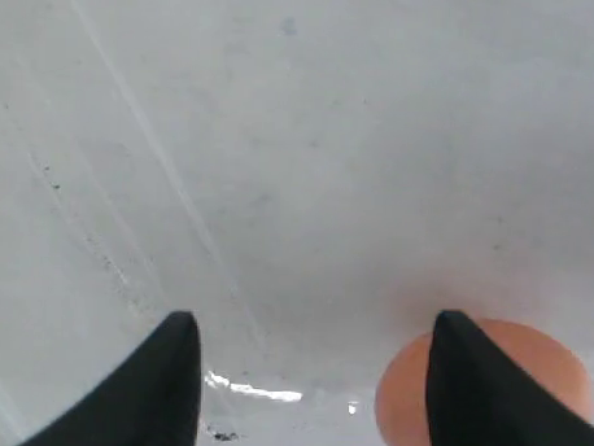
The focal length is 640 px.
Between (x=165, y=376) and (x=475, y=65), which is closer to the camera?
(x=165, y=376)

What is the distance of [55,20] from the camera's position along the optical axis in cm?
17.6

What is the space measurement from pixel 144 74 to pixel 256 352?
0.099m

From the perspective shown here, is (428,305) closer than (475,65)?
No

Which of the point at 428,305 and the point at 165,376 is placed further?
the point at 428,305

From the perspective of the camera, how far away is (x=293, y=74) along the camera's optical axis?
0.171 metres

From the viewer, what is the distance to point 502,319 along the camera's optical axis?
0.195 meters

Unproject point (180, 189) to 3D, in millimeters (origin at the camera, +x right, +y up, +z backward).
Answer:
(-35, 10, -196)

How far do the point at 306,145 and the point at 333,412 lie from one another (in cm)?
10.0

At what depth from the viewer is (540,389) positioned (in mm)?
90

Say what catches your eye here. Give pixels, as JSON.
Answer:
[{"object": "egg", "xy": [410, 402]}]

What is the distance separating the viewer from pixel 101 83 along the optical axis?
183mm

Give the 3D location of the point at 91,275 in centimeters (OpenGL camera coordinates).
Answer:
(-6.8, -1.7, -21.9)

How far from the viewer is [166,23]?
171 mm

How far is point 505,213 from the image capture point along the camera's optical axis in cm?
17.9

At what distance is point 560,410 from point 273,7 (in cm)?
12.0

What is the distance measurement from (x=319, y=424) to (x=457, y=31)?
144mm

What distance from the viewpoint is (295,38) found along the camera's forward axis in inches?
6.54
